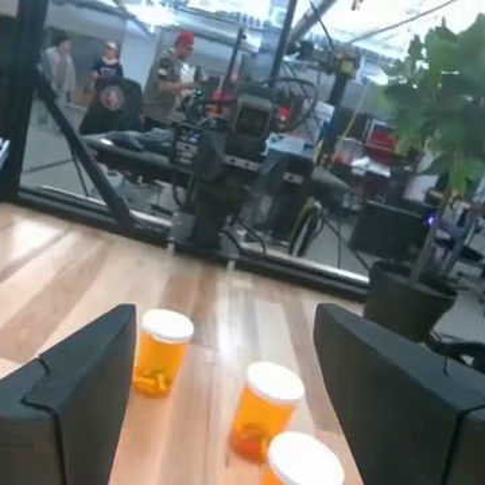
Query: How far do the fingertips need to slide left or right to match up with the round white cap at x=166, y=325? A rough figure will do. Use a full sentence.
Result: Taken left-right from the claw, the round white cap at x=166, y=325 is located 3 centimeters to the left.
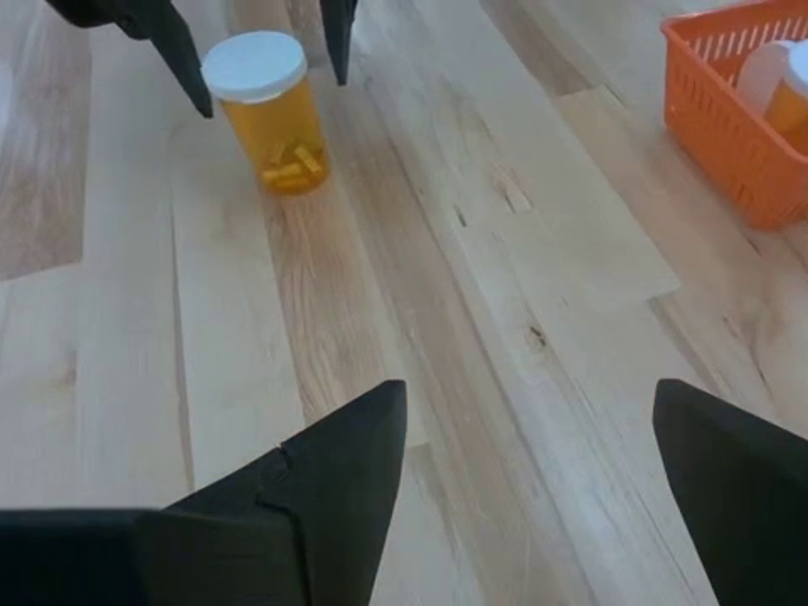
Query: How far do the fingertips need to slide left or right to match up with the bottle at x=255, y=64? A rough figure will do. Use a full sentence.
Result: Taken left-right from the claw, the bottle at x=255, y=64 is located 11 centimeters to the left.
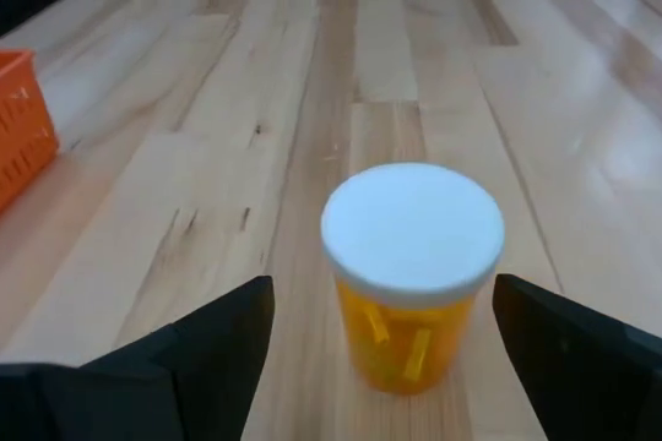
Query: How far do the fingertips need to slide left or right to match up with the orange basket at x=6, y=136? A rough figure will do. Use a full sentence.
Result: Taken left-right from the claw, the orange basket at x=6, y=136 is located 19 centimeters to the left.
